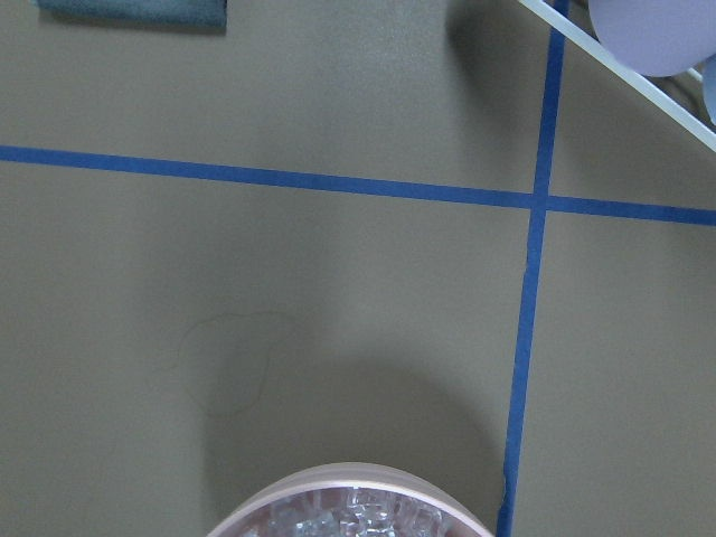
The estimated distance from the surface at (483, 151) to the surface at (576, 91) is 7.1 cm.
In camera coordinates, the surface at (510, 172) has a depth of 33.5 cm.
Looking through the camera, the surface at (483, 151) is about 33.5 cm away.
